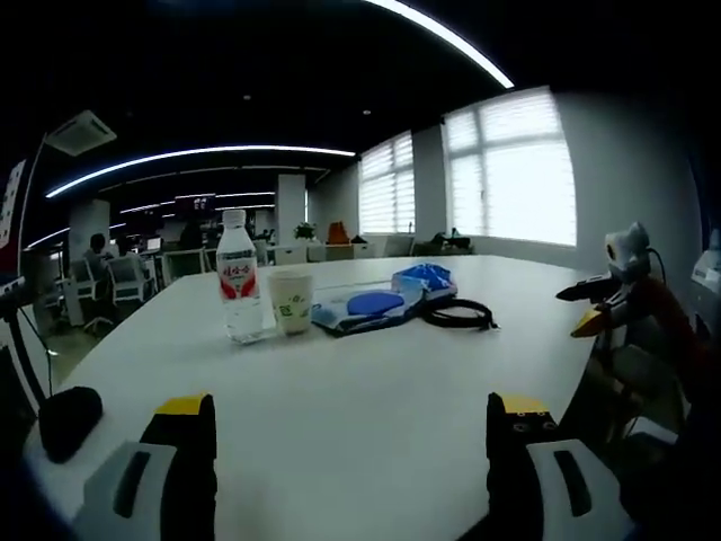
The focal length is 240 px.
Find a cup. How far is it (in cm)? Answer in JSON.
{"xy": [291, 286], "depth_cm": 31.0}
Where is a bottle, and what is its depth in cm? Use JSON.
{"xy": [237, 259], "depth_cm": 26.8}
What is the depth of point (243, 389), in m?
0.20
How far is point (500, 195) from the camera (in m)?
2.26
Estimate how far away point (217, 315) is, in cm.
41.3
